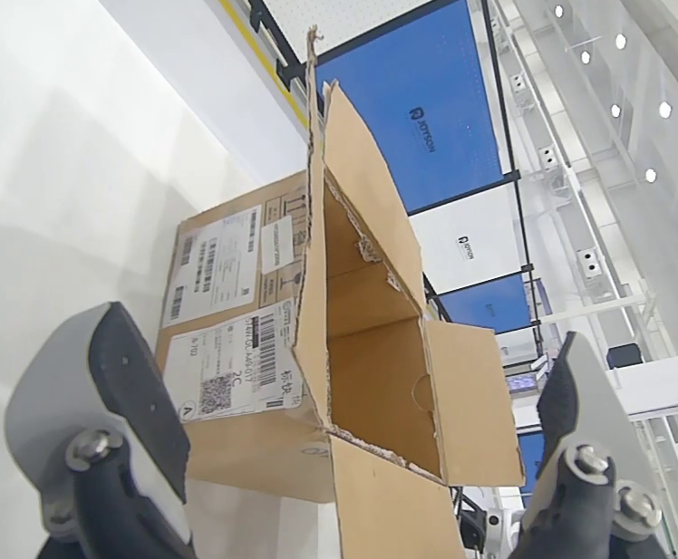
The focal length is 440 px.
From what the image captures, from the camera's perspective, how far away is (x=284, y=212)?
372 mm

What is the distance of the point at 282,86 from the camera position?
2.464 m

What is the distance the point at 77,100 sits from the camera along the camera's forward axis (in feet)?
1.190

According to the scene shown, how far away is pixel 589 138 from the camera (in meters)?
7.192

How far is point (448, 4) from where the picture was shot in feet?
7.371

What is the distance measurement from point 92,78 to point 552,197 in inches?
288.75

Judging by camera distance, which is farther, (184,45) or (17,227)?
(184,45)

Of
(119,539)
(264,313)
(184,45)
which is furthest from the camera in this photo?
(184,45)

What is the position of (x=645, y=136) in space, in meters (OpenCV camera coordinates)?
(4.745, -2.229, 6.609)

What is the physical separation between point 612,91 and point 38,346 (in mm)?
8884

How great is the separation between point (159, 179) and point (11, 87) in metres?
0.137

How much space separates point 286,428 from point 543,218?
7.298 m

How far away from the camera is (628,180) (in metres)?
6.864

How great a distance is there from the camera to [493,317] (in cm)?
520.3

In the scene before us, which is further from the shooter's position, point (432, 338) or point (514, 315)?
point (514, 315)

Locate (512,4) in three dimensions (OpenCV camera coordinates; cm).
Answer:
(301.8, -479.9, 768.5)

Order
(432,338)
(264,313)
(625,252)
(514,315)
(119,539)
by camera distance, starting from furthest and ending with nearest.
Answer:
(625,252) → (514,315) → (432,338) → (264,313) → (119,539)

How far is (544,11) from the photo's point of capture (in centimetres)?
769.1

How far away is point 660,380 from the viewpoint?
5.611 meters

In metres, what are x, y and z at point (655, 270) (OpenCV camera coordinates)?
(4.801, -0.144, 6.359)

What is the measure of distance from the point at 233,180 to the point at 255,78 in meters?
1.873

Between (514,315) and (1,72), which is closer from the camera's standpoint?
(1,72)

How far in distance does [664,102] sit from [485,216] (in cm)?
491.7
